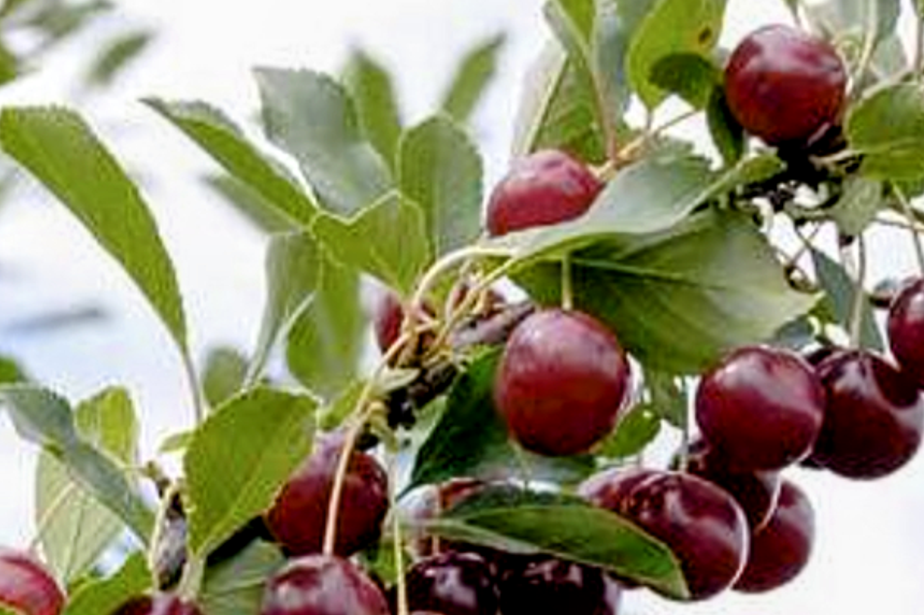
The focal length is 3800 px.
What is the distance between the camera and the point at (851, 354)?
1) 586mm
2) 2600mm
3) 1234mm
1
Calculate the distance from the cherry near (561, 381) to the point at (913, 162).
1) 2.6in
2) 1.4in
1
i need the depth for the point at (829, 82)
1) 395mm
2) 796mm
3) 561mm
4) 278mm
3
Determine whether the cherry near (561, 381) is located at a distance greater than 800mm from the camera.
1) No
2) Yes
1
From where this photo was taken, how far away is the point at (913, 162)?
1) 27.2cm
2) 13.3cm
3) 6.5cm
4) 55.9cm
4
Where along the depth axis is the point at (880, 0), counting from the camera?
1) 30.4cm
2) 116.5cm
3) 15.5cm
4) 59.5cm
4
